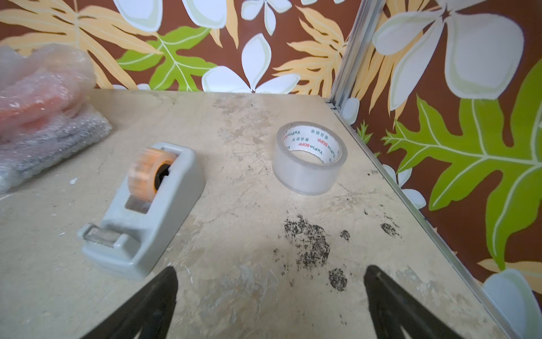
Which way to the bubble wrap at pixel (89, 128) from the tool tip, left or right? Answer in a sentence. To line up with the bubble wrap at pixel (89, 128), the gripper must shift left.
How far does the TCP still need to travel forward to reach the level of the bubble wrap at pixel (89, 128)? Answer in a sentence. Moving straight along its axis, the tool tip reaches the level of the bubble wrap at pixel (89, 128) after 17.7 centimeters.
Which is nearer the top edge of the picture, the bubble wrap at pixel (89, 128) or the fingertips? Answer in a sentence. The bubble wrap at pixel (89, 128) is nearer the top of the picture than the fingertips.
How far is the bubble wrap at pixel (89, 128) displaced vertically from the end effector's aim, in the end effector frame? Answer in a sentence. Aligning the fingers with the bubble wrap at pixel (89, 128), as seen in the wrist camera, takes a vertical move of 2.1 centimeters up.
